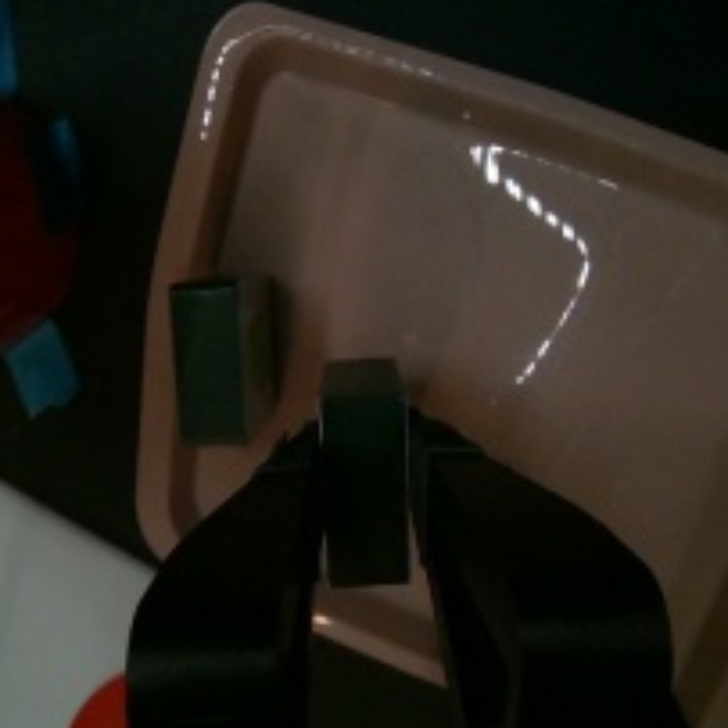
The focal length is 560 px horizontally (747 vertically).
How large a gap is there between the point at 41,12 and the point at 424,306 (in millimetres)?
156

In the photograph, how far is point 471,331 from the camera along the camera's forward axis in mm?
190

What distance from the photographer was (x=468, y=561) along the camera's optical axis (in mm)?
96

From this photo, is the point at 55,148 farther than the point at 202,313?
Yes

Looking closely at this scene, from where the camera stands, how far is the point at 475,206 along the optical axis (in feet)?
0.61

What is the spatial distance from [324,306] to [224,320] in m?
0.04

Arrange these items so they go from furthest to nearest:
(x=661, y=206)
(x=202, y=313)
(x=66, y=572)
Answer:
(x=66, y=572), (x=661, y=206), (x=202, y=313)

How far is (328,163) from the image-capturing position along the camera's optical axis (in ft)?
0.62

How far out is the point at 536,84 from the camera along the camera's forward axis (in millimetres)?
180

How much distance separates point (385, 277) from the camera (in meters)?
0.19

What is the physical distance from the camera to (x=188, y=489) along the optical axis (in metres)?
0.20

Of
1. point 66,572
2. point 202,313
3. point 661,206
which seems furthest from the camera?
point 66,572

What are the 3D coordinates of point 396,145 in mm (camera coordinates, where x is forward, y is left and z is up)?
(186, -10, 54)

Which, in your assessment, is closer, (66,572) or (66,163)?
(66,163)

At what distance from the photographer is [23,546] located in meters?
0.21

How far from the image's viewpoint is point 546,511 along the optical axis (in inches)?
3.61

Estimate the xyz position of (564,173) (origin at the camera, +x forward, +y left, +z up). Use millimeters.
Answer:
(182, -64, 45)

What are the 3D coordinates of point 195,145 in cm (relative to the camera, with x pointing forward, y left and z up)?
(18.3, 5.6, 5.4)

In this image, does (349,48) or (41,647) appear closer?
(349,48)

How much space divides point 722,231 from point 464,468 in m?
0.12

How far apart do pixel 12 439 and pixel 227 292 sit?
118mm

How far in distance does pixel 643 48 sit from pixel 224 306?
0.14m

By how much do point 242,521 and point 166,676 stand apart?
2.6 cm
